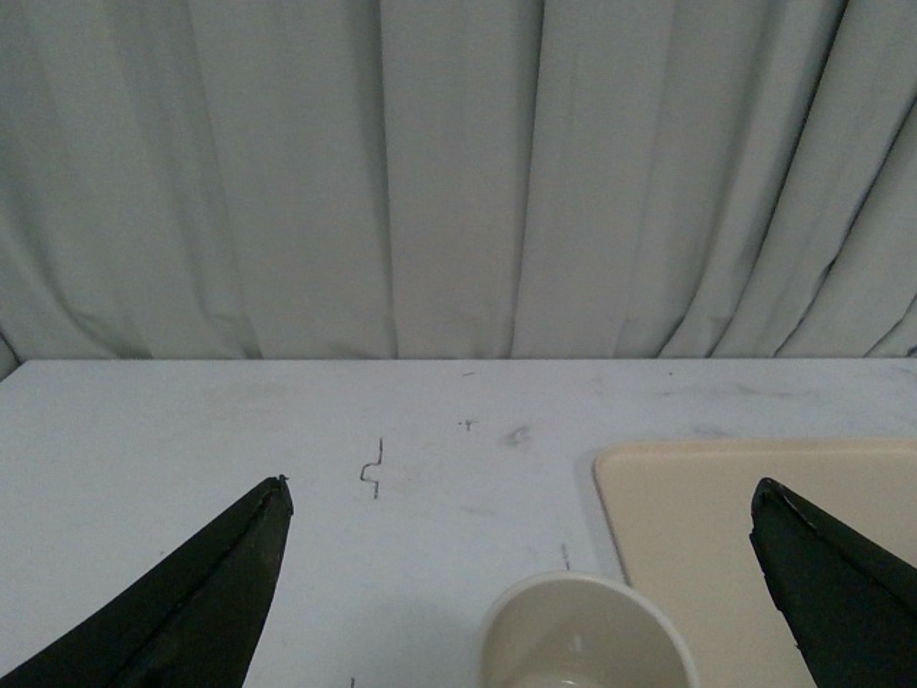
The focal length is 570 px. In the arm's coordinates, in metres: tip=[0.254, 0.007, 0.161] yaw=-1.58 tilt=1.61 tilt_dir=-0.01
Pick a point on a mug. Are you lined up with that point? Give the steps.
Mug: at (565, 629)
Where the gripper would land if lowered vertically: below the image
Offset right in the image: about 0.052 m
Offset up in the image: about 0.117 m
Image right, in the arm's axes = (cos(yaw), sin(yaw)) = (cos(-1.58), sin(-1.58)) = (-0.009, -1.000)
Image up, in the arm's axes = (-sin(yaw), cos(yaw)) = (1.000, -0.009)
Move = offset right * image right + offset up * image up = 0.052 * (-0.009, -1.000) + 0.117 * (1.000, -0.009) = (0.117, -0.053) m
New position = tip + move = (0.254, 0.007) + (0.117, -0.053) = (0.371, -0.046) m
Length of the move = sqrt(0.117^2 + (-0.053)^2) = 0.128 m
Lined up (within 0.02 m)? 0.128 >= 0.02, so no
